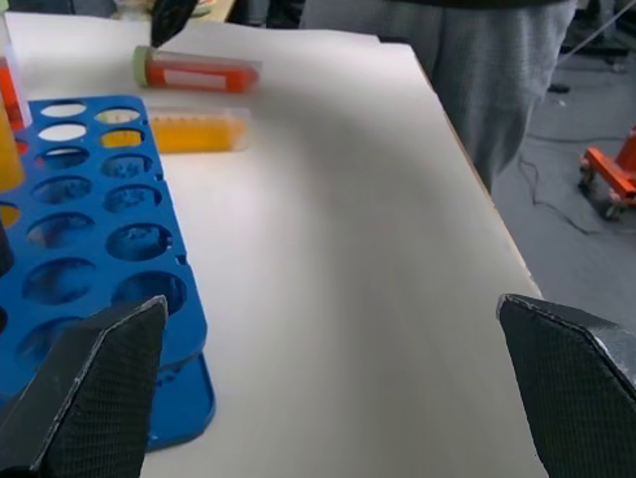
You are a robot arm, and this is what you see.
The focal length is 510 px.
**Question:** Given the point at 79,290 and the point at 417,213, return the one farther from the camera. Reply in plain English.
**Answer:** It's the point at 417,213.

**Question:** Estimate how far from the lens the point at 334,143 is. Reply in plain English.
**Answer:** It's about 41 cm away.

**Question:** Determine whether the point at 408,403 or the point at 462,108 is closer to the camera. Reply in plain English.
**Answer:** The point at 408,403 is closest.

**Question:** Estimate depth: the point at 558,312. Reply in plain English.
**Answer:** Roughly 8 cm.

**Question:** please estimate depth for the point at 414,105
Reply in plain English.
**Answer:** Around 49 cm.

